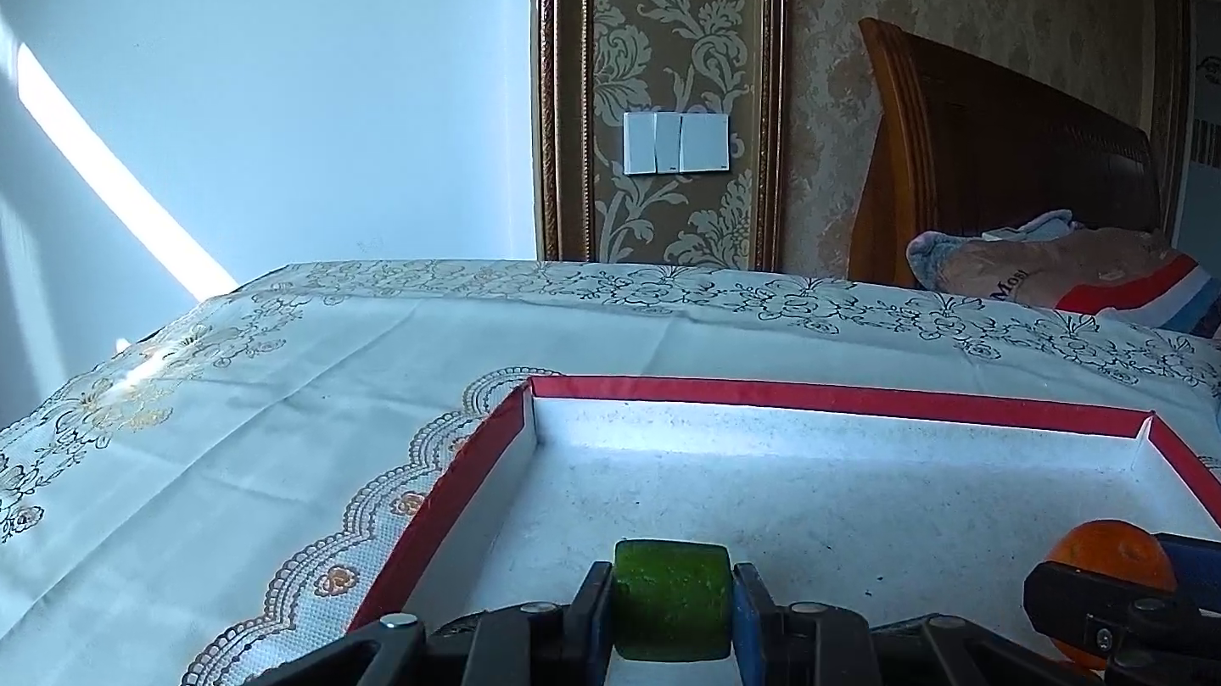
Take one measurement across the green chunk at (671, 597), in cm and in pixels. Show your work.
True span ~ 2.8 cm
Edges: (670, 660), (673, 541)
Span in the image = sqrt((673 - 670)**2 + (660 - 541)**2) = 119 px
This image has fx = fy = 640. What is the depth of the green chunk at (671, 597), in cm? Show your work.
Depth = focal length * true span / span in the image = 640 * 2.8 / 119 = 15.1 cm
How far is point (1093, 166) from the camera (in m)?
1.468
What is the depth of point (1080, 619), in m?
0.122
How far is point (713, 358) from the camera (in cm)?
38.6
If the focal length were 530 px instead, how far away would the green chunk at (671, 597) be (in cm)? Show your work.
Depth = focal length * true span / span in the image = 530 * 2.8 / 119 = 12.5 cm
